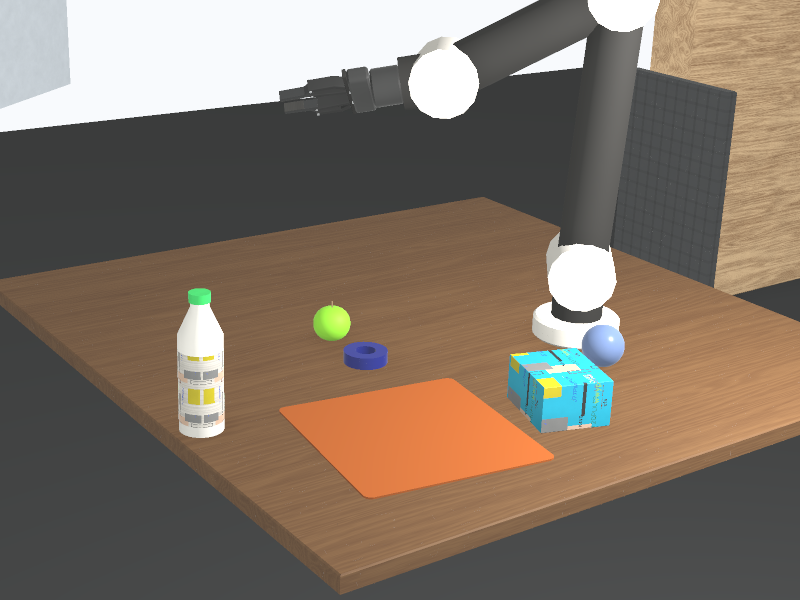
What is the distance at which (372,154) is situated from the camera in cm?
593.5

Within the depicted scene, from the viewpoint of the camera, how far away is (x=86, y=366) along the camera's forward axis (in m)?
2.105

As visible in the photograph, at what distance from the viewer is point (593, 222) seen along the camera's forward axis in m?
2.178

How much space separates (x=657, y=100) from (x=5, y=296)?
7.284ft

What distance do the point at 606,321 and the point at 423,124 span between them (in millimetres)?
4336

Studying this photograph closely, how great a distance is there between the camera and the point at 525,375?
1966 mm

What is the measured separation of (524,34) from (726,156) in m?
1.881

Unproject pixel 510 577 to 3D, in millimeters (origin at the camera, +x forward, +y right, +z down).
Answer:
(2786, 222, 558)

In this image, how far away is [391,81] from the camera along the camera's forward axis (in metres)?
2.150

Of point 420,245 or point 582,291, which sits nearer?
point 582,291

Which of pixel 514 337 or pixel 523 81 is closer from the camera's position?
pixel 514 337

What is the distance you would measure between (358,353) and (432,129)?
4.369m

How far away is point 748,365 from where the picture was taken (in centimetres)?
218.7

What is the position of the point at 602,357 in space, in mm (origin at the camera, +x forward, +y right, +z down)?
(2127, 311, 88)

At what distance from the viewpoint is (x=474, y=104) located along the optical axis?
6943mm

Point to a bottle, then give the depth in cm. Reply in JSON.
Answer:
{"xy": [200, 369], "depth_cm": 184.6}

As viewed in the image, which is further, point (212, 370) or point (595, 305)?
point (595, 305)

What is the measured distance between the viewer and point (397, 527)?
1.672 meters
